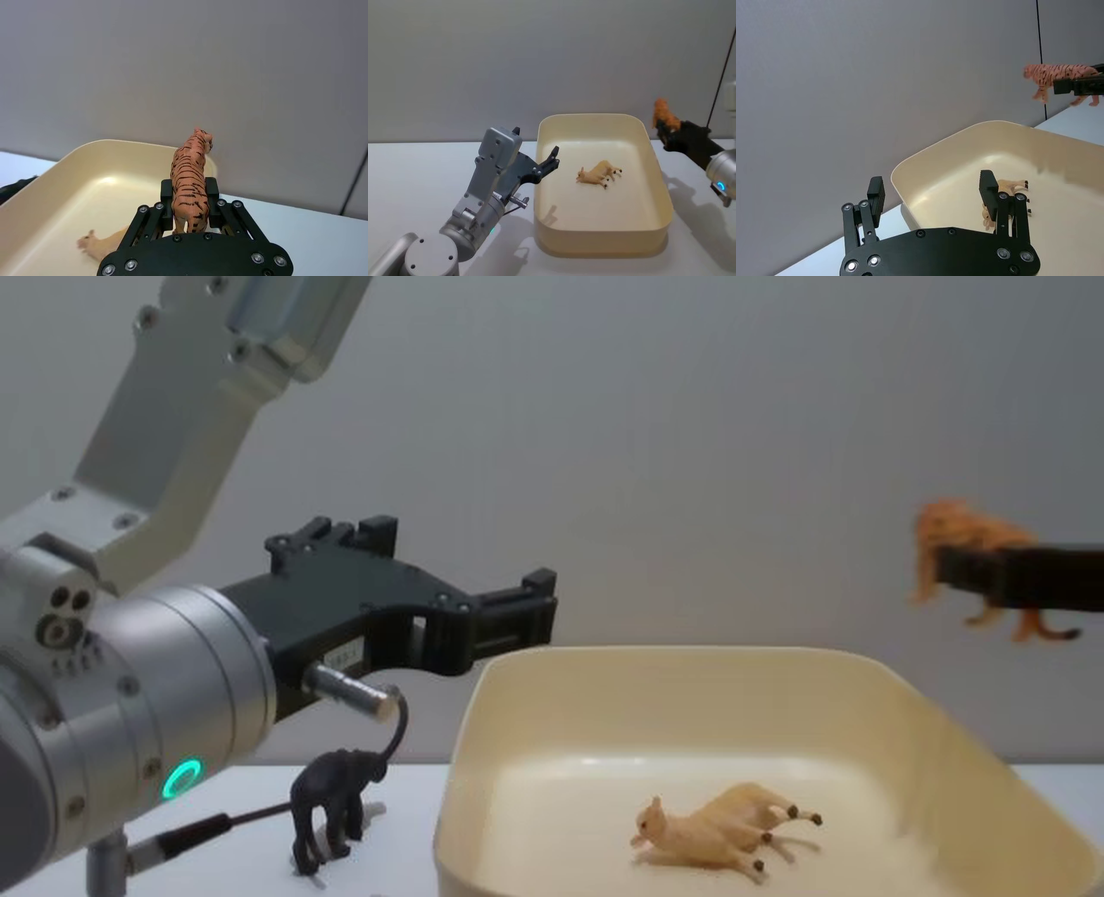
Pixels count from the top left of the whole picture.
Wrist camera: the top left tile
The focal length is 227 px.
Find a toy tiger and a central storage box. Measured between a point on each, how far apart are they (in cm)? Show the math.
Toy tiger: pixel (190, 170), depth ≈ 16.5 cm
Central storage box: pixel (86, 150), depth ≈ 39.3 cm
Offset across the image ≈ 17.5 cm
Depth offset = 39.3 - 16.5 = 22.8 cm
Total distance = √(offset across the image² + depth offset²) = √(17.5² + 22.8²) = 28.7 cm
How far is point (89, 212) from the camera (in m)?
0.367
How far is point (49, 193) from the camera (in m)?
0.347
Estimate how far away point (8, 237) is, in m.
0.299
